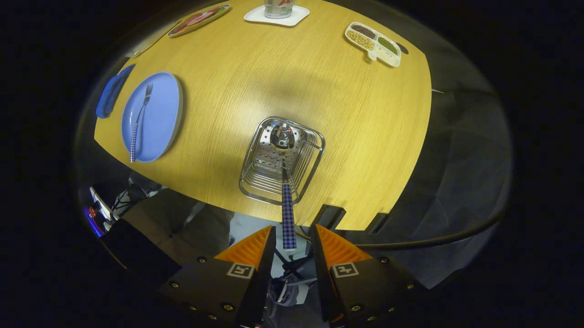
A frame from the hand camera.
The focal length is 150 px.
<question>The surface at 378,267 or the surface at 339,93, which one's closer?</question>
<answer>surface at 378,267</answer>
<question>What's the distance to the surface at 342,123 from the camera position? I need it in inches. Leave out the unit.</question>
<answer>9.6</answer>
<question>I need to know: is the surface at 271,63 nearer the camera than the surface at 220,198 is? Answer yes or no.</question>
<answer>yes</answer>
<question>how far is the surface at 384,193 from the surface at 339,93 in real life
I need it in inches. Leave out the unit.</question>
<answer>10.9</answer>
